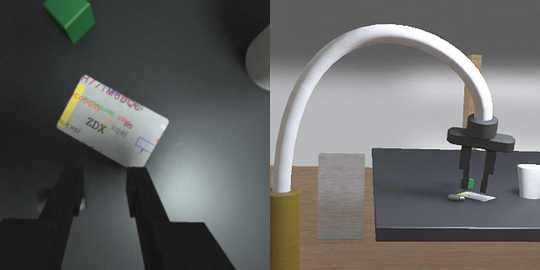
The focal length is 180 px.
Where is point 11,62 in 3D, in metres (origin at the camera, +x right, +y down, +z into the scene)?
(-0.114, -0.067, 0.148)

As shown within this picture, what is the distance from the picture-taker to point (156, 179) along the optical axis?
0.160m

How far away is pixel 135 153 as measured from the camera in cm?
15.7

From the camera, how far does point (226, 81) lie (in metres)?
0.162

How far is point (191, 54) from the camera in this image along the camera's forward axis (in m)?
0.159

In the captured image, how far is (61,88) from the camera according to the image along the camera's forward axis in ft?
0.498

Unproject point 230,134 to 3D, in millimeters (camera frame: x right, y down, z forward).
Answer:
(79, 0, 163)

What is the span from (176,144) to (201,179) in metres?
0.036

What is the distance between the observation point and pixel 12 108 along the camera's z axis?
149mm

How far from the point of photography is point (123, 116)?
15.6 centimetres

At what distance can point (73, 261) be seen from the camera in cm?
15.6

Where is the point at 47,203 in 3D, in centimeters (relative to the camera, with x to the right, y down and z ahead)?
(-4.3, 3.4, 8.2)

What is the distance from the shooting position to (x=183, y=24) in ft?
0.518

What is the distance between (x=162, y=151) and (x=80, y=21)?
0.125 meters
